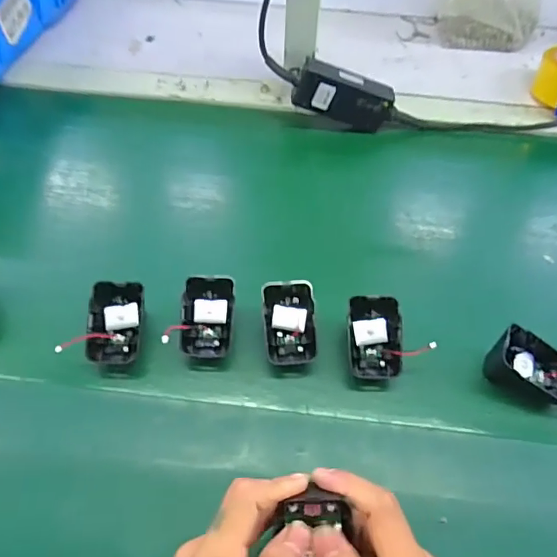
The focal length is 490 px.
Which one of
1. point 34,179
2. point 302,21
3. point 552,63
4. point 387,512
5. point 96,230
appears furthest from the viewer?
point 96,230

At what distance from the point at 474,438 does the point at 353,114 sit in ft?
1.296

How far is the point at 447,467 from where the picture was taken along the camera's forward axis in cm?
37.2

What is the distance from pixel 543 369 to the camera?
0.415 m

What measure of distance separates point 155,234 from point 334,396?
500 mm

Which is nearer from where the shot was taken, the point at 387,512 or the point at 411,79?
the point at 387,512

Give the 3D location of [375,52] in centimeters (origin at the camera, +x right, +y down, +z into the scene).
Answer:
(14.2, -33.1, 72.4)

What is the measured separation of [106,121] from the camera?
0.722m

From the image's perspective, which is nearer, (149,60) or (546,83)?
(546,83)

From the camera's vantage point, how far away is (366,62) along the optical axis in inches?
27.36

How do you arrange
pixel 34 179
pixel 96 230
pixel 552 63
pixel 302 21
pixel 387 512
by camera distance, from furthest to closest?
pixel 96 230 > pixel 34 179 > pixel 552 63 > pixel 302 21 > pixel 387 512

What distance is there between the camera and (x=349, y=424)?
14.80 inches

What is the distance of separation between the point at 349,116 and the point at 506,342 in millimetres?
337

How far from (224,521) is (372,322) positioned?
0.222 m

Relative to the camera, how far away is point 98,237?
783 mm

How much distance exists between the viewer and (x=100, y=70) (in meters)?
0.690

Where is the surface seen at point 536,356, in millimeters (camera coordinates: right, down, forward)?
(218, 66, 418)

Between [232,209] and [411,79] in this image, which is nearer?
[411,79]

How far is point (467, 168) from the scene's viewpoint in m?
0.764

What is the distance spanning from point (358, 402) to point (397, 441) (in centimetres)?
4.5

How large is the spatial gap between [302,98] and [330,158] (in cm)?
21.2

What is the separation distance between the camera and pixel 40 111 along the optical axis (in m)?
0.678

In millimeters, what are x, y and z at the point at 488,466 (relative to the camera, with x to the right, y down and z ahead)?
(157, 141, 371)
